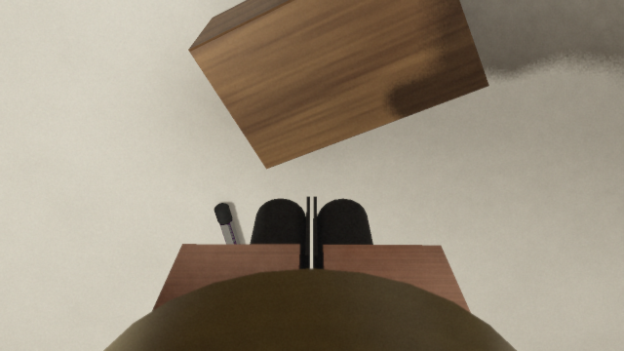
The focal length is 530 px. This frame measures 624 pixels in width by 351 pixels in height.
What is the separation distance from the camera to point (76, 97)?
241 mm

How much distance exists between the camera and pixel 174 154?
254 mm

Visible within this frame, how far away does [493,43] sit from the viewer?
20.7cm

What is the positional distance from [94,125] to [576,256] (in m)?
0.246

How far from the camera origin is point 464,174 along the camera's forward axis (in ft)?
0.800

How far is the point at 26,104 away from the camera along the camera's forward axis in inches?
9.68

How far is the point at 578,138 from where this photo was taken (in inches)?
8.95

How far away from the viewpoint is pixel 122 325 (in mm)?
337

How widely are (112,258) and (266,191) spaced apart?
10.8 cm

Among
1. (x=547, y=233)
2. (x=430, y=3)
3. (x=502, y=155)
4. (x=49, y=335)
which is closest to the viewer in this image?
(x=430, y=3)

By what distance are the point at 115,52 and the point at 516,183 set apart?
0.189 m

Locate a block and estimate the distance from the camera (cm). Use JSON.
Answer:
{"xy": [333, 67], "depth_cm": 18.2}

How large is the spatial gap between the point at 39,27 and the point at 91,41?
0.022 m

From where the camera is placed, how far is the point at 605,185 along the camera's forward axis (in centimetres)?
24.0

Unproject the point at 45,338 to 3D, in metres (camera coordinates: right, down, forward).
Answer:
(-0.180, 0.110, 0.355)

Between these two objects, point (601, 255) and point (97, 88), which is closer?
point (97, 88)

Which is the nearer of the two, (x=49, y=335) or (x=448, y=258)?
(x=448, y=258)

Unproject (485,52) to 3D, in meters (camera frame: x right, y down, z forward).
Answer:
(0.069, -0.049, 0.209)
